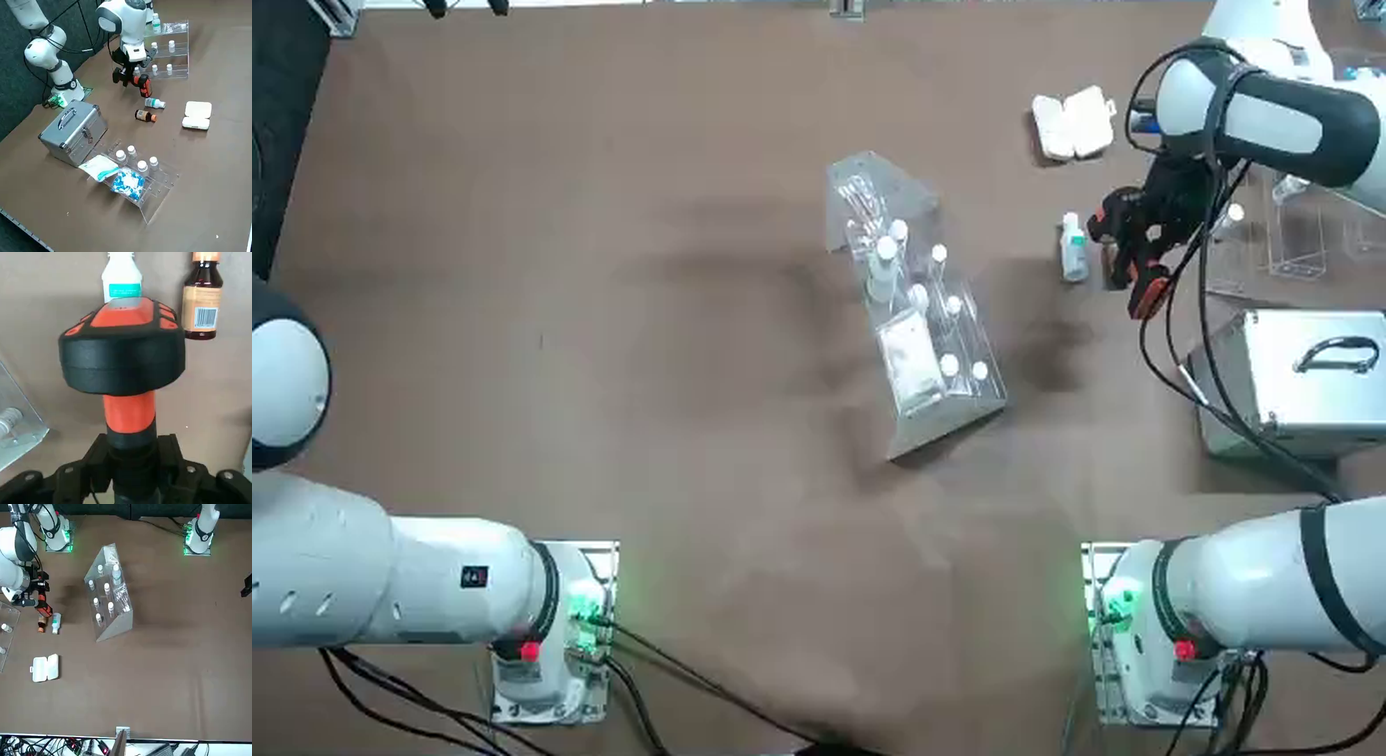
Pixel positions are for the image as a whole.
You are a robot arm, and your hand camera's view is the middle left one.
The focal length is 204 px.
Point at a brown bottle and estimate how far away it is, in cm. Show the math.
Position in the image: (202, 305)
Opposite edges: (182, 292), (220, 298)
Span in pixels = √((220 - 182)² + (298 - 292)²) = 38 px
Physical span ≈ 4.3 cm
Distance = focal length × physical span / span in pixels = 204 × 4.3 / 38 = 23.1 cm
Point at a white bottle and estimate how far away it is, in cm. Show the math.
Position in the image: (121, 279)
Opposite edges: (101, 278), (140, 273)
Span in pixels = √((140 - 101)² + (278 - 273)²) = 39 px
Physical span ≈ 4.4 cm
Distance = focal length × physical span / span in pixels = 204 × 4.4 / 39 = 23.0 cm
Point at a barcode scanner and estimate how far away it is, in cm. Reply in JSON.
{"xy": [122, 354], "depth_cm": 7.5}
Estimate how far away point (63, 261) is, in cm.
24.7
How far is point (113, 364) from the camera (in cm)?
7.6
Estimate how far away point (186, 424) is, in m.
0.352
